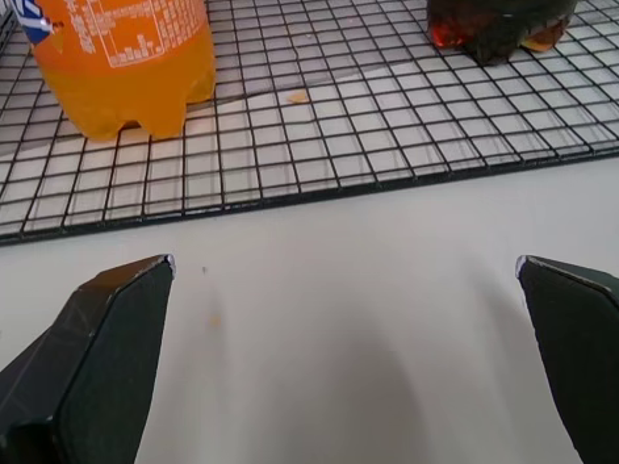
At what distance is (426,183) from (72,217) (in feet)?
0.42

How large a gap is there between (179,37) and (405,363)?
139 millimetres

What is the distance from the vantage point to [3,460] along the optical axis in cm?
5.6

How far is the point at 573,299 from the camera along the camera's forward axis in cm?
8.6

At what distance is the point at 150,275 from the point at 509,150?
154 mm

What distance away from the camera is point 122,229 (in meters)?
0.18

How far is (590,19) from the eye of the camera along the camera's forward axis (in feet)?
0.90

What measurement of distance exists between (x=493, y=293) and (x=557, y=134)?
0.291 ft

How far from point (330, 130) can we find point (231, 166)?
0.145 feet

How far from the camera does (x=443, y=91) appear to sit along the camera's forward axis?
231mm

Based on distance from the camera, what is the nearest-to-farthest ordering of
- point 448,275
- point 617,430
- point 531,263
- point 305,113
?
point 617,430
point 531,263
point 448,275
point 305,113

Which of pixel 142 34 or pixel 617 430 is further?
pixel 142 34

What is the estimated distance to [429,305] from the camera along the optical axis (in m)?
0.15

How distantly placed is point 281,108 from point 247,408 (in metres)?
0.14

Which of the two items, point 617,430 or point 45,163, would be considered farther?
point 45,163

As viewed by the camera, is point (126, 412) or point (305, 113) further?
point (305, 113)

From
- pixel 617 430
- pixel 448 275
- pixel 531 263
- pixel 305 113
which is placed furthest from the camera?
pixel 305 113

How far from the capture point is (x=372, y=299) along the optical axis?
0.15 metres

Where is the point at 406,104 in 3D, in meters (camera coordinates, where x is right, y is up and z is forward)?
(0.042, 0.055, 0.225)

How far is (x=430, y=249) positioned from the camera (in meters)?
0.17

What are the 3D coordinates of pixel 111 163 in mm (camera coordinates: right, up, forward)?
(-78, 27, 205)

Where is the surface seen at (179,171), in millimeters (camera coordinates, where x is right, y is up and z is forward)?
(-50, 23, 200)

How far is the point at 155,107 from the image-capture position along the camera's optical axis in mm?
198
